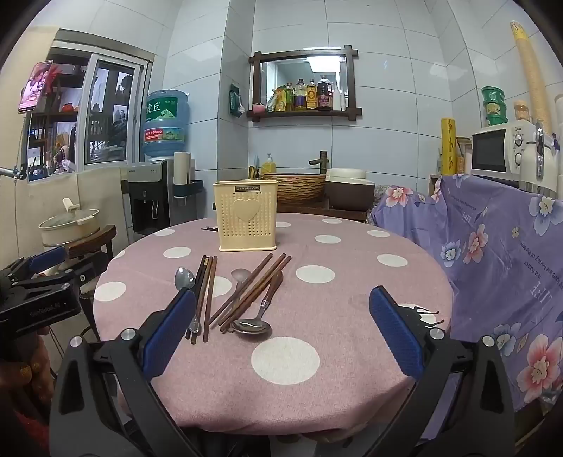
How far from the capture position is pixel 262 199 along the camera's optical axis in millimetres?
459

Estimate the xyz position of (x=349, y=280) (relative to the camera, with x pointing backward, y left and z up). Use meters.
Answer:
(-0.361, -0.118, -0.093)

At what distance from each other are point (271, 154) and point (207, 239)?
40.84 inches

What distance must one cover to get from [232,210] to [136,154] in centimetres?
111.0

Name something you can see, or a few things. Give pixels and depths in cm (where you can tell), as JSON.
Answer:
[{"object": "cream perforated utensil holder", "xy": [246, 220], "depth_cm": 46.8}, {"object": "wooden-handled spoon", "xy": [252, 326], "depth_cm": 23.1}, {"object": "microwave", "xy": [500, 149]}, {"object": "round table", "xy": [352, 387], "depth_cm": 15.4}, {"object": "purple floral cloth", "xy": [493, 246]}]

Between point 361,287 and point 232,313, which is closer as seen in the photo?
point 232,313

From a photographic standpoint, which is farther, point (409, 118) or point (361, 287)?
point (409, 118)

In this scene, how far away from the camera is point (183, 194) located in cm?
100.4

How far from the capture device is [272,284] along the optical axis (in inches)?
13.14

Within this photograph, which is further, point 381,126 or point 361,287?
point 381,126

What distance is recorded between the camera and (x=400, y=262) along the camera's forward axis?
0.413 metres

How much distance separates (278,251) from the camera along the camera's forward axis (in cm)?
48.5

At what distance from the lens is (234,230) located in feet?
1.552

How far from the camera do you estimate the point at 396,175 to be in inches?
49.32

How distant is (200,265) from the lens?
1.304 feet

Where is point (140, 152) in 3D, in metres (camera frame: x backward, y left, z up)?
(-1.098, 0.901, 0.473)

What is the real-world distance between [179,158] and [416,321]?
3.636ft

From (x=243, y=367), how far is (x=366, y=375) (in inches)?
4.89
